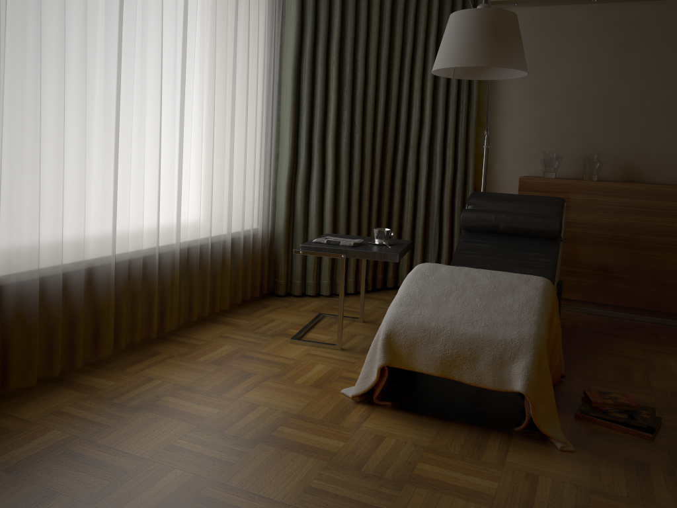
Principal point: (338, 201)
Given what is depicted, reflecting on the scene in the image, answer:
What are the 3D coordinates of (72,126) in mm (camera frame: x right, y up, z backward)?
(-1095, 307, -2402)

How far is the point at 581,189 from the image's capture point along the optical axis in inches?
154

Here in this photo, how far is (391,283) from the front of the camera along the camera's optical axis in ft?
14.3

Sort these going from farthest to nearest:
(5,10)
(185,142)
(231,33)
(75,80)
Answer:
(231,33) → (185,142) → (75,80) → (5,10)

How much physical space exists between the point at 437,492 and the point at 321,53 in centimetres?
285

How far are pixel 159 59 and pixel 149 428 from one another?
166 centimetres

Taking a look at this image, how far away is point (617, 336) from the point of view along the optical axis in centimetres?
347

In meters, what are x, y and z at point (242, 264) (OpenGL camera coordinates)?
(-0.60, -0.40, -3.69)

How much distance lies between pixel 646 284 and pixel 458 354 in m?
2.26

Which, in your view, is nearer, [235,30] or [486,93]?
[235,30]

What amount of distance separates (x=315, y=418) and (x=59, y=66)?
1.68 m

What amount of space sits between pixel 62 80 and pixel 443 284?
68.9 inches

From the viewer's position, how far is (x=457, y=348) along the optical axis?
2178 millimetres

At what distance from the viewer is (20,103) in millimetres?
2154

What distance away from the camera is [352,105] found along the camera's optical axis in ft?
13.3

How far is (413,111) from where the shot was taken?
425cm

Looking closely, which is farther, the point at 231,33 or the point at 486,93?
the point at 486,93

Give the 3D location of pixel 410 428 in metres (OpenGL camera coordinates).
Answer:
(0.27, -0.84, -2.16)

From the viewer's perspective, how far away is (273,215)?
397 cm

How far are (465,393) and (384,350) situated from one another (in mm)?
516

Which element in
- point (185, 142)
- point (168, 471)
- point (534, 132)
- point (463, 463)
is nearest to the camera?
point (168, 471)

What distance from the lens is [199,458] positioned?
1.88m

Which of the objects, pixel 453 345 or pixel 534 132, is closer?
pixel 453 345
